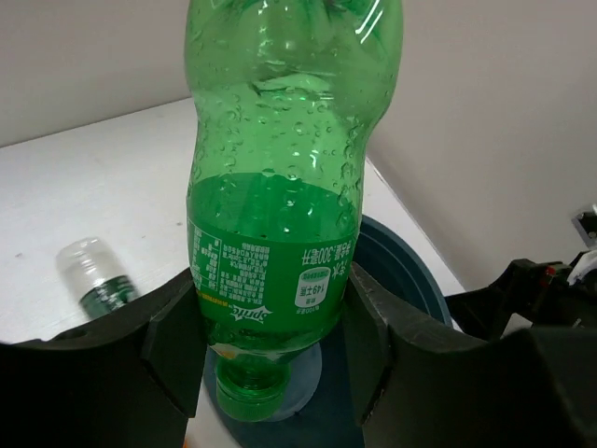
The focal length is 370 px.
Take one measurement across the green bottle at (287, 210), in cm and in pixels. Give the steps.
Real span ≈ 5.3 cm
Endpoints: (187, 210), (361, 210)
Span in pixels = 361 - 187 = 174 px
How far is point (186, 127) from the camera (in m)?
0.630
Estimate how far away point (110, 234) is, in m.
0.516
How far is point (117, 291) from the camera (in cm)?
45.7
